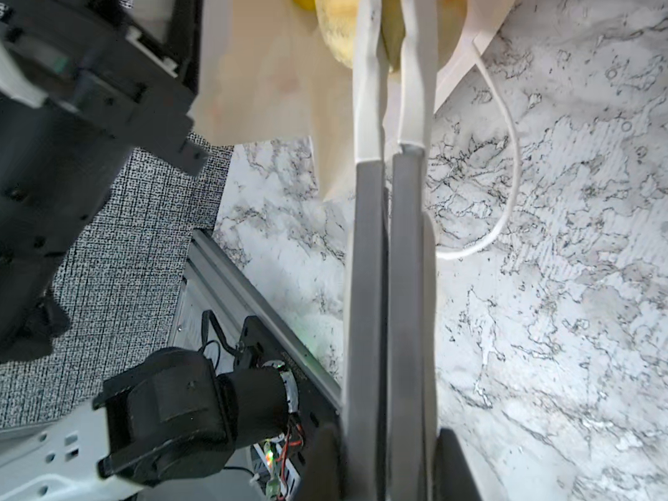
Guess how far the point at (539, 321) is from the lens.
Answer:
About 0.241 m
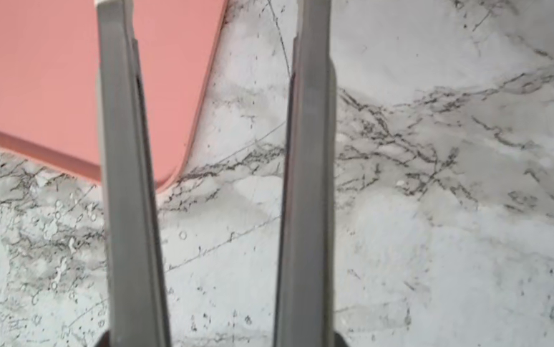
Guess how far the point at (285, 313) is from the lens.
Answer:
About 0.087 m
